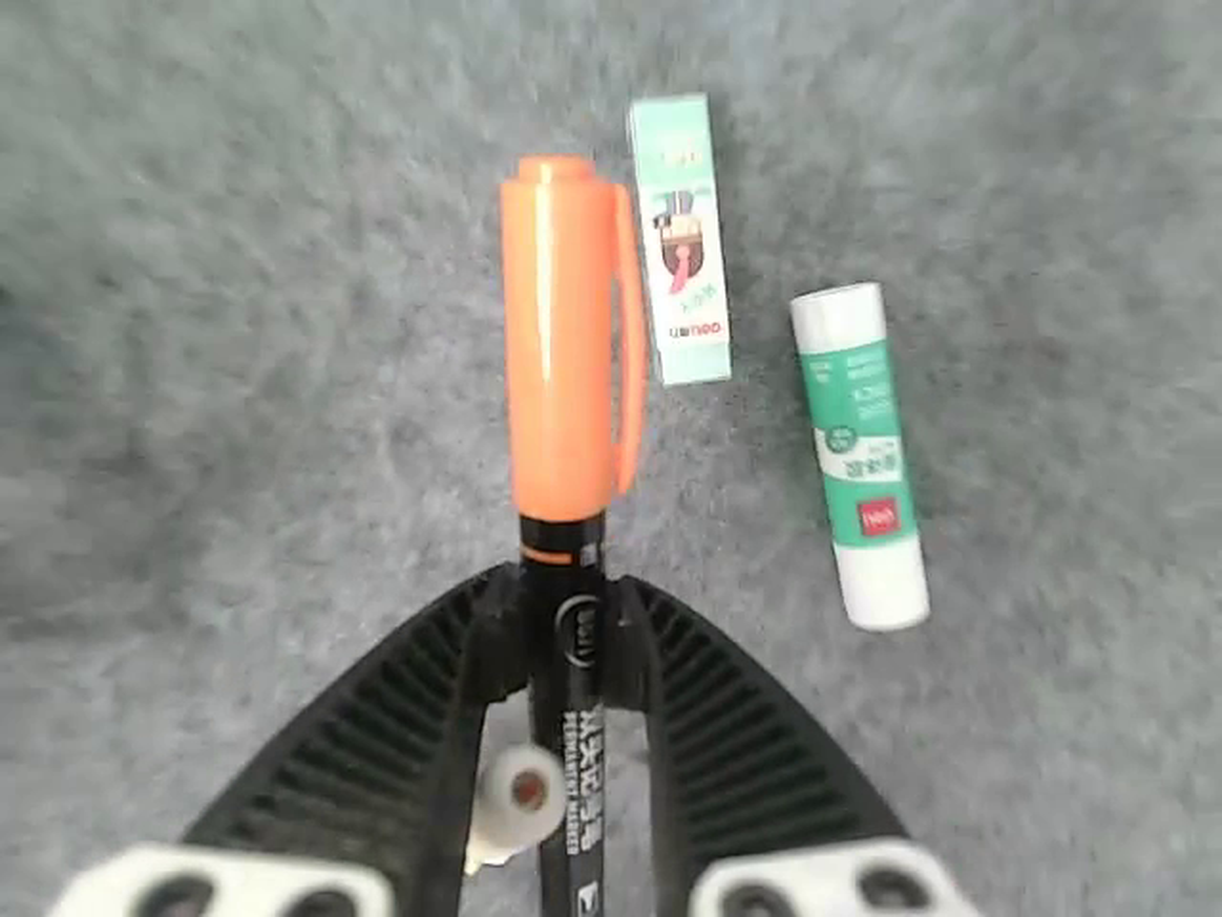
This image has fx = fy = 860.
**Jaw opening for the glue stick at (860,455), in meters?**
0.019 meters

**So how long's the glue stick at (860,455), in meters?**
0.082 meters

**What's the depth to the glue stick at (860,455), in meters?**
0.197 meters

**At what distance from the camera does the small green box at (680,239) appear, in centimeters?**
18.6 centimeters

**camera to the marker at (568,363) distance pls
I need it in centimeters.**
11.2 centimeters

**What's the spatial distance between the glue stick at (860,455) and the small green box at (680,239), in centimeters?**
6.3 centimeters

